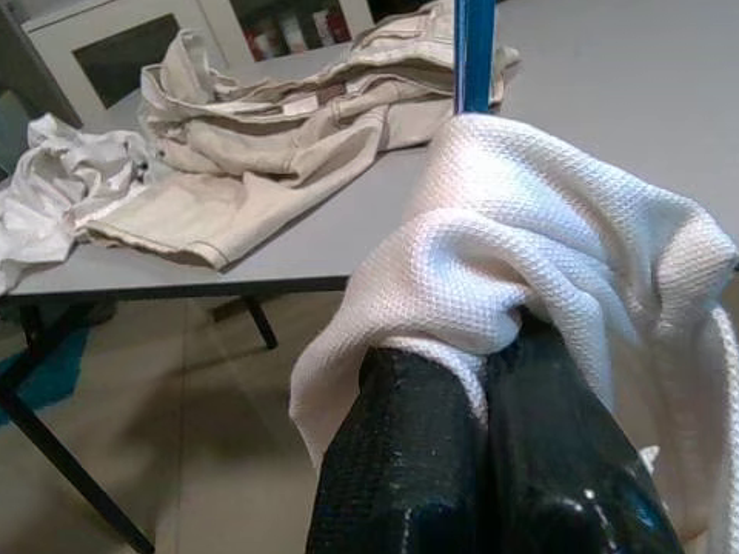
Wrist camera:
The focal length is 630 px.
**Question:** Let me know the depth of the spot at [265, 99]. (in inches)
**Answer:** 29.7

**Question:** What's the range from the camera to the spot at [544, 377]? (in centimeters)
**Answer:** 6.9

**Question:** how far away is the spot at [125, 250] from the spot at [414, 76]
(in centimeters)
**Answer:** 35.6

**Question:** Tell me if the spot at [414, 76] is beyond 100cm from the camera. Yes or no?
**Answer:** No.

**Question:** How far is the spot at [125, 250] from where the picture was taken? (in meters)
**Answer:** 0.663

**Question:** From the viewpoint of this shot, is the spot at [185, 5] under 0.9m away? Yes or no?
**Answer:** No.

